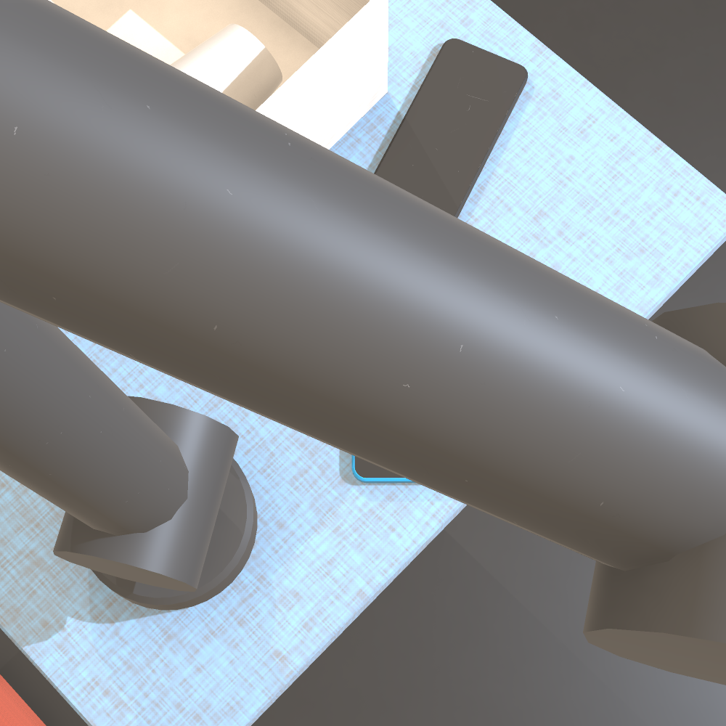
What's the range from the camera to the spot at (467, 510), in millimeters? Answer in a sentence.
The camera is 1822 mm from the spot at (467, 510).
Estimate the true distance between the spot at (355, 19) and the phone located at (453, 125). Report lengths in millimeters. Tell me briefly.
Approximately 133 mm.
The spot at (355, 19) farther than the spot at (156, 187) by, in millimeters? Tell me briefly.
Around 567 mm deeper.
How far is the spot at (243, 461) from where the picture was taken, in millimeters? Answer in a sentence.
I'd say 875 mm.
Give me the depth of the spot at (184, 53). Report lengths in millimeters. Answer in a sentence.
It's about 970 mm away.
